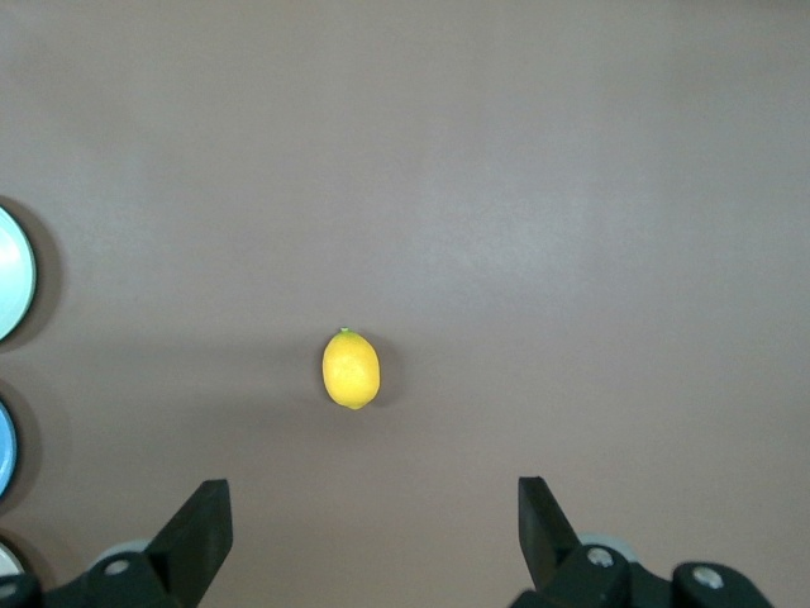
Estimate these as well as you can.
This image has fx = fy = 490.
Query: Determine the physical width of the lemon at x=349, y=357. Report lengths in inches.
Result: approximately 2.5 in
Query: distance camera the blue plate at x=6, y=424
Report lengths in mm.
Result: approximately 588 mm
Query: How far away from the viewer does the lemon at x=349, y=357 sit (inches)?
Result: approximately 21.3 in
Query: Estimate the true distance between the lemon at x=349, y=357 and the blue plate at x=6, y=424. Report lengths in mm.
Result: approximately 433 mm
